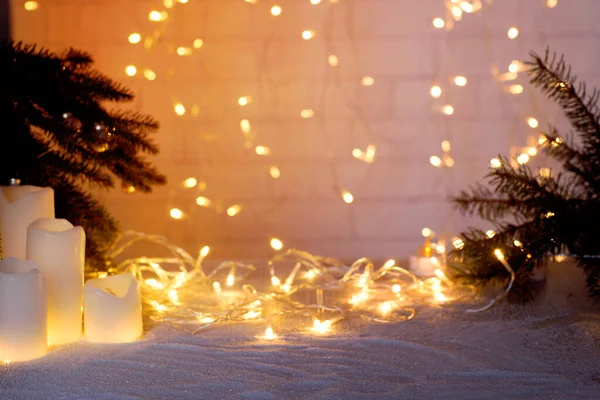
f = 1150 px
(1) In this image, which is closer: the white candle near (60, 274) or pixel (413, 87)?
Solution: white candle near (60, 274)
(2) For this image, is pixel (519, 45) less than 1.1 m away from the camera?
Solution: no
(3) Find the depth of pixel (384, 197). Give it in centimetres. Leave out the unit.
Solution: 144.3
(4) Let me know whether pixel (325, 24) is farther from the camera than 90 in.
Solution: no
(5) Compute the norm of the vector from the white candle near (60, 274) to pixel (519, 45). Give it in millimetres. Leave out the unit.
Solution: 680
